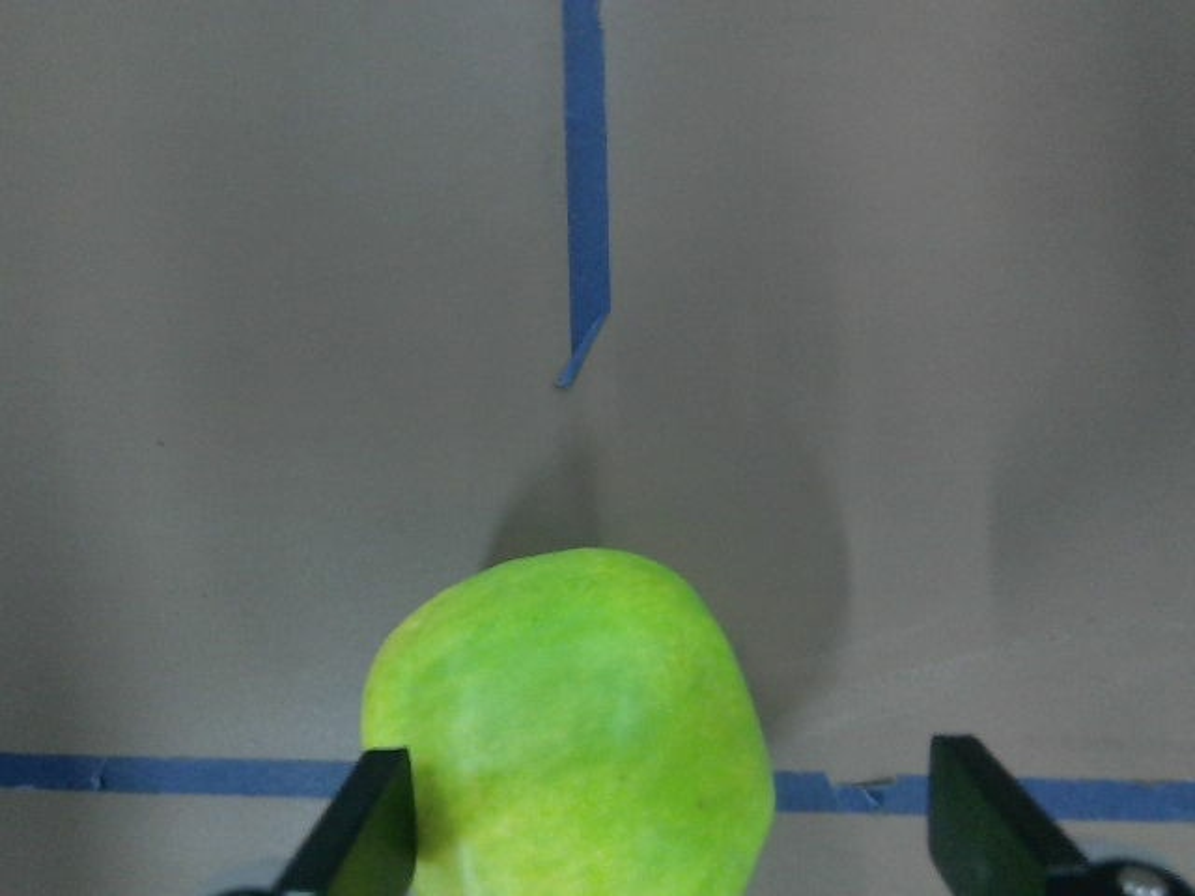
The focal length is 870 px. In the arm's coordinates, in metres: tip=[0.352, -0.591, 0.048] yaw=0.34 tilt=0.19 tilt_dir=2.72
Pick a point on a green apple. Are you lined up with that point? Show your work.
Green apple: pixel (566, 699)
Spot straight below the gripper: (665, 760)
Offset right in the picture ≈ -0.017 m
Offset up in the picture ≈ 0.012 m
Picture right, in the arm's axes = (cos(yaw), sin(yaw)) = (cos(0.34), sin(0.34)) = (0.943, 0.333)
Picture up, in the arm's axes = (-sin(yaw), cos(yaw)) = (-0.333, 0.943)
Move = offset right × picture right + offset up × picture up = -0.017 × (0.943, 0.333) + 0.012 × (-0.333, 0.943) = (-0.020, 0.006) m
New position = tip + move = (0.352, -0.591) + (-0.020, 0.006) = (0.332, -0.585) m
Distance to move = √((-0.020)² + 0.006²) = 0.021 m
Lined up (within 0.02 m)? 0.021 ≥ 0.02, so no
